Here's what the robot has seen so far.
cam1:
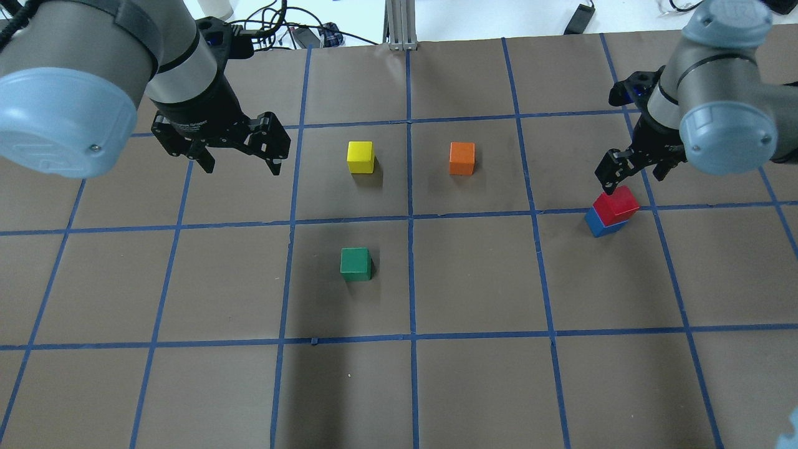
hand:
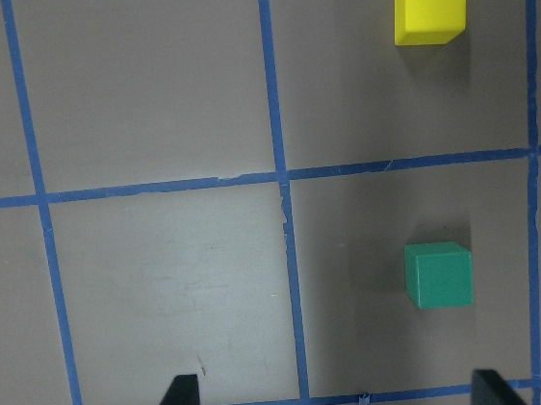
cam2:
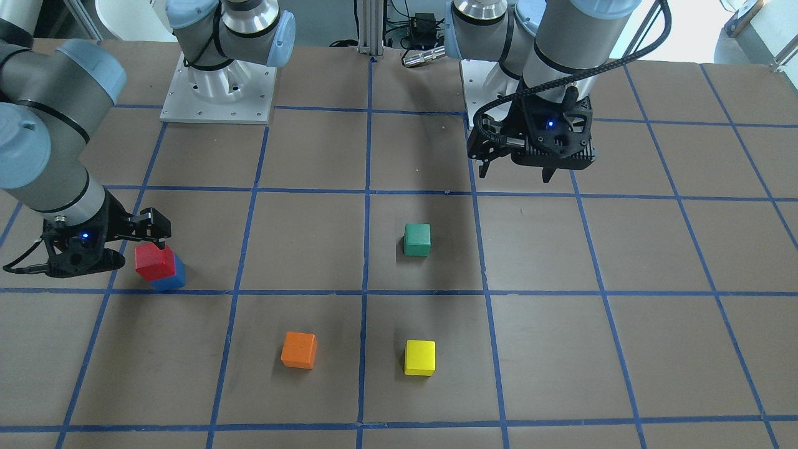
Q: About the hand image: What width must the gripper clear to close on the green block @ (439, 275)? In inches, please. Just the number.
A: 2.4
